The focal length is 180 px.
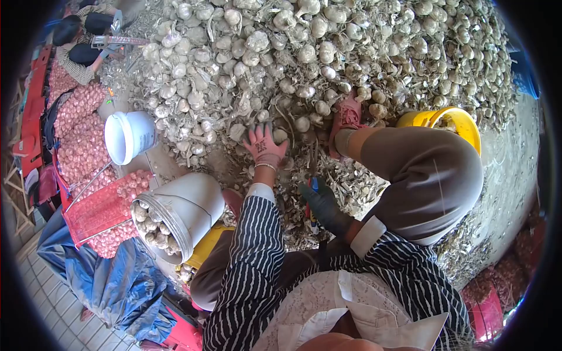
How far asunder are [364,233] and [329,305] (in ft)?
0.586

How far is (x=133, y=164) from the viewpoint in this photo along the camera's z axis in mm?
962

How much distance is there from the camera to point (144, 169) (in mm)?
909

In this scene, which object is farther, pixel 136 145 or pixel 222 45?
pixel 136 145

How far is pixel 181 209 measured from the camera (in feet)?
1.804

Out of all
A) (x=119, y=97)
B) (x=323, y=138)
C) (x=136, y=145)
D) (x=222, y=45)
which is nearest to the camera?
(x=222, y=45)

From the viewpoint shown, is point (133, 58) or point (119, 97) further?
point (119, 97)

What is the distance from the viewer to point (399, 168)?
0.266 meters

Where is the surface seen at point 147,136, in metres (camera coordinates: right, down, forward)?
(-0.638, -0.181, 0.701)

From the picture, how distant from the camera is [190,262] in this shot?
59.0cm

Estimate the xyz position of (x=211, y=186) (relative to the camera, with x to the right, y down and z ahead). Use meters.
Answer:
(-0.289, 0.055, 0.749)

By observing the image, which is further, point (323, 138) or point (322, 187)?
point (323, 138)

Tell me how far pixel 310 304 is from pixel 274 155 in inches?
15.95

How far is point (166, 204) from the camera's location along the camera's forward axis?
506 mm

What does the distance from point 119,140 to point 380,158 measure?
973mm

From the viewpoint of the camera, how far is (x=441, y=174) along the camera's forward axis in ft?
0.560

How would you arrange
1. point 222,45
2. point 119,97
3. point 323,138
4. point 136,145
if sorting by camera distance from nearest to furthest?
1. point 222,45
2. point 323,138
3. point 136,145
4. point 119,97

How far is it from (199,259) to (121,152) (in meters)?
0.600

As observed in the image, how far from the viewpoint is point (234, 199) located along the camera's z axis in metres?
0.757

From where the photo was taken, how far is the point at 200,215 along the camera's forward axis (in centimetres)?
62.3

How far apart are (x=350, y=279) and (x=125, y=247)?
2.026 meters

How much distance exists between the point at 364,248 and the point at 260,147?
1.302ft

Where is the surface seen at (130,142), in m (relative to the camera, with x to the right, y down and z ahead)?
(-0.652, -0.139, 0.589)
